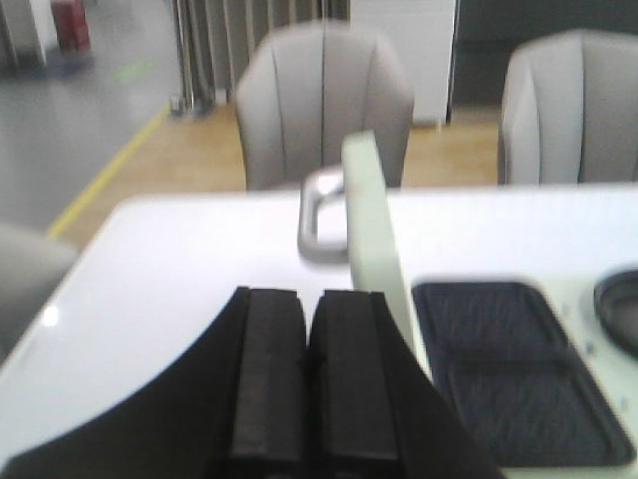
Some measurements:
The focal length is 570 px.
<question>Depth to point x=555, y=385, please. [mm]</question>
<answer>513mm</answer>
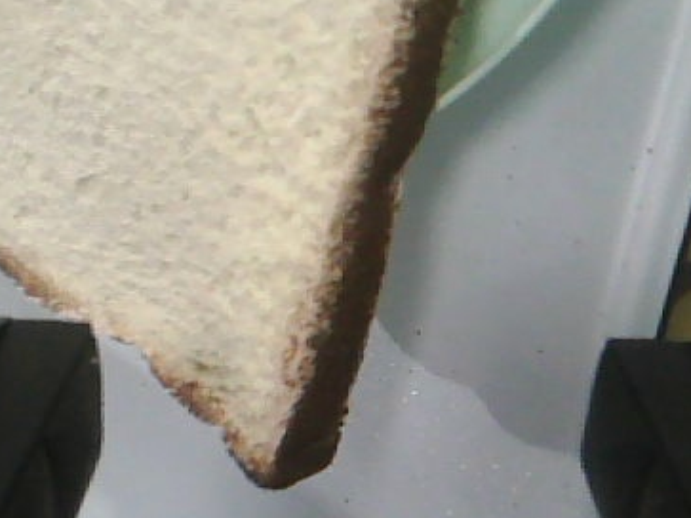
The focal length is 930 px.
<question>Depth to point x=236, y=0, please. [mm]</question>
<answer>159mm</answer>
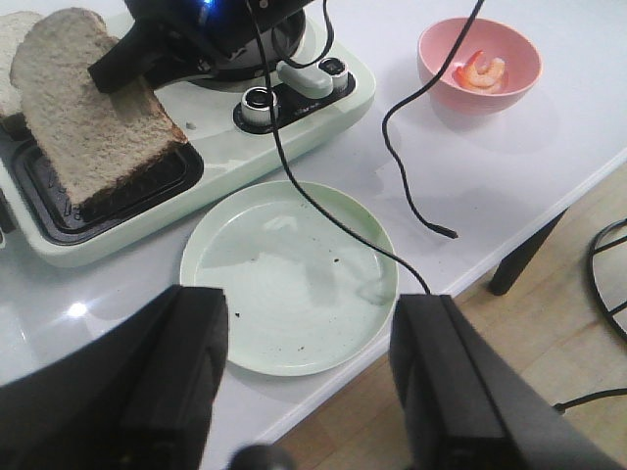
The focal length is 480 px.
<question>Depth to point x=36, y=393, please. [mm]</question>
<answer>71mm</answer>
